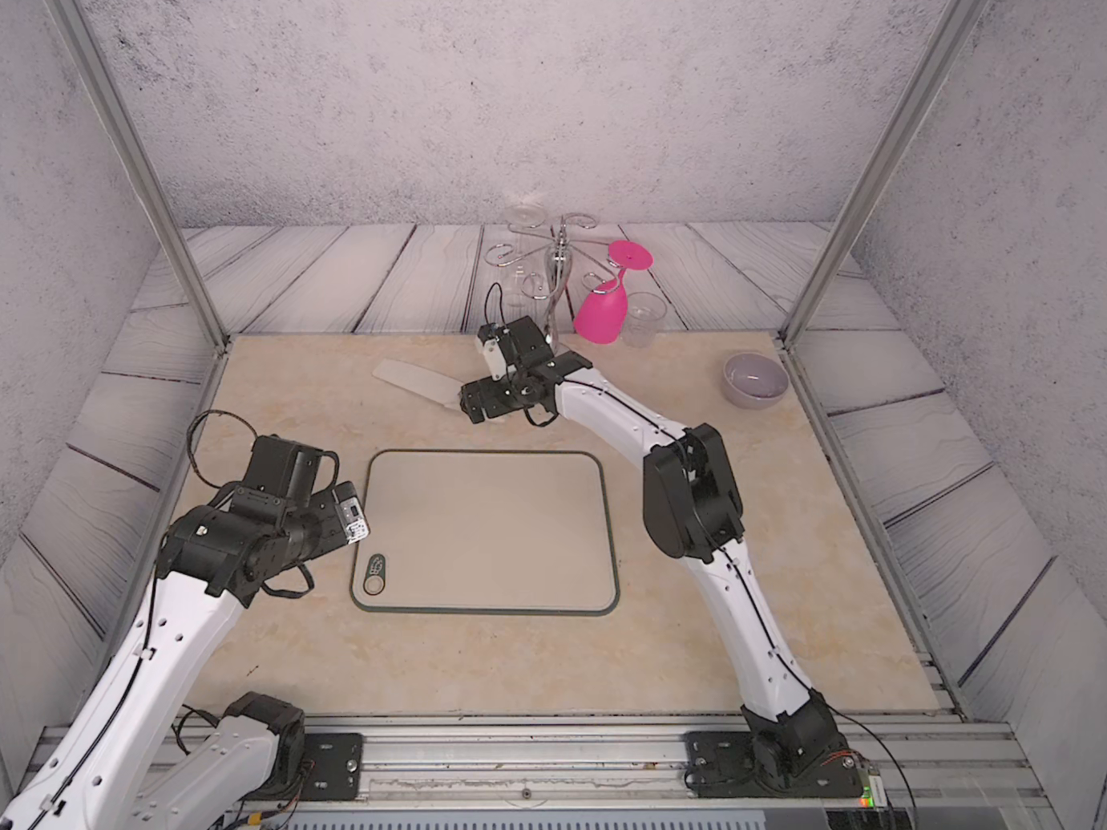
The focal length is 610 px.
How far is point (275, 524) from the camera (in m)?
0.547
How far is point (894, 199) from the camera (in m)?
0.972
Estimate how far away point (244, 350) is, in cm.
124.0
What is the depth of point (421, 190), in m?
1.036
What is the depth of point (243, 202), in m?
1.044
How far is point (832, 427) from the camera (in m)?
1.143
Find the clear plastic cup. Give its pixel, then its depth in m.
(645, 309), 1.221 m
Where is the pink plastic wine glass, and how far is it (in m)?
(600, 317), 1.050 m
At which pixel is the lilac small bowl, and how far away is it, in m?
(752, 380), 1.115 m
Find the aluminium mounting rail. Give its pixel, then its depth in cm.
(594, 761), 75.6 cm
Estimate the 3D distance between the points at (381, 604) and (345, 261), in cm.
62.4
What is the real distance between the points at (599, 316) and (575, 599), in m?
0.467
